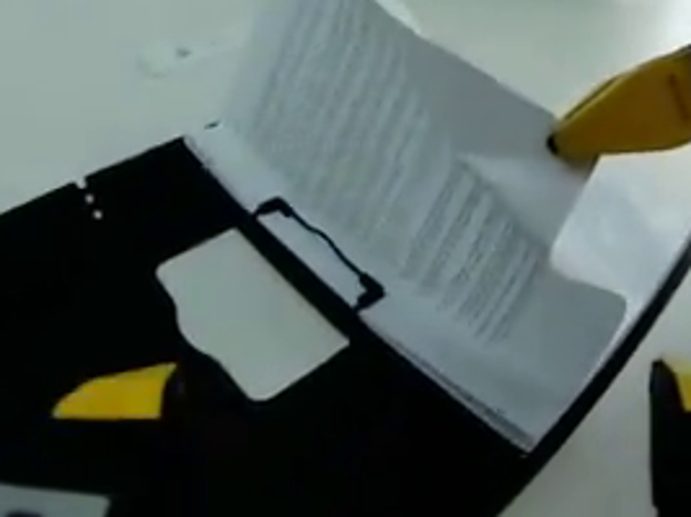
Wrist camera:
Q: Range to point <99, 125>? (in m)
A: Looks like 0.399 m.
Q: Point <503, 347> is it farther from camera than point <622, 40>? (Y/N)
A: N
Q: farther from camera: point <172, 130> or point <16, 45>?
A: Point <16, 45>, I'd say.
Q: Which of point <244, 14> and point <653, 107> is at the front, depth-wise?
A: Point <653, 107> is in front.
Q: Quick check: how far is point <16, 45> from point <99, 125>? (in m)
A: I'd say 0.250 m.
